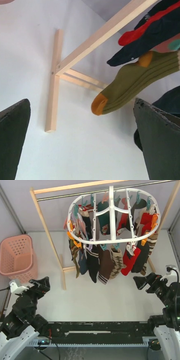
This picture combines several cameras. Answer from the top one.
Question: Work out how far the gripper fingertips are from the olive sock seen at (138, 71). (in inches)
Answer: 8.7

